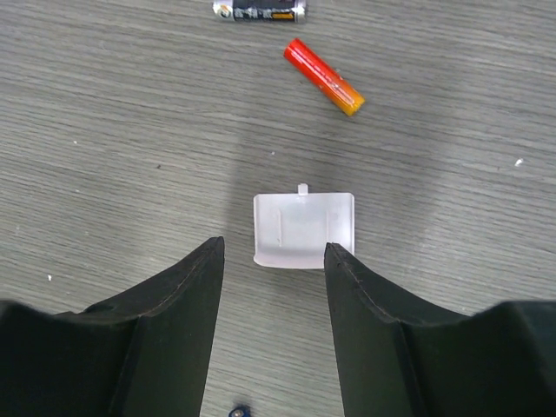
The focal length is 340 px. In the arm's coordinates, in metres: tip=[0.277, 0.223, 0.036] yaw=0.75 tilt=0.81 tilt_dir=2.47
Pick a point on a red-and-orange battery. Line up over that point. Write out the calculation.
Red-and-orange battery: at (323, 77)
Where the gripper would land: (279, 241)
Gap right in the image ≈ 0.021 m
Gap up in the image ≈ 0.075 m
Image right, in the arm's axes = (cos(yaw), sin(yaw)) = (cos(0.75), sin(0.75)) = (0.732, 0.682)
Image up, in the arm's axes = (-sin(yaw), cos(yaw)) = (-0.682, 0.732)
Move = gap right × image right + gap up × image up = 0.021 × (0.732, 0.682) + 0.075 × (-0.682, 0.732) = (-0.036, 0.069) m
Goal = tip + move = (0.277, 0.223) + (-0.036, 0.069) = (0.241, 0.292) m
Length of the move = √((-0.036)² + 0.069²) = 0.078 m
Lined up to begin with (within 0.02 m)? 0.078 ≥ 0.02, so no
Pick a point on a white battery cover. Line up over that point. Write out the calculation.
White battery cover: at (304, 229)
Where the gripper would land: (279, 241)
Gap right in the image ≈ 0.013 m
Gap up in the image ≈ 0.006 m
Image right, in the arm's axes = (cos(yaw), sin(yaw)) = (cos(0.75), sin(0.75)) = (0.732, 0.682)
Image up, in the arm's axes = (-sin(yaw), cos(yaw)) = (-0.682, 0.732)
Move = gap right × image right + gap up × image up = 0.013 × (0.732, 0.682) + 0.006 × (-0.682, 0.732) = (0.005, 0.013) m
Goal = tip + move = (0.277, 0.223) + (0.005, 0.013) = (0.282, 0.236) m
Length of the move = √(0.005² + 0.013²) = 0.014 m
Lined up to begin with (within 0.02 m)? 0.014 < 0.02, so yes
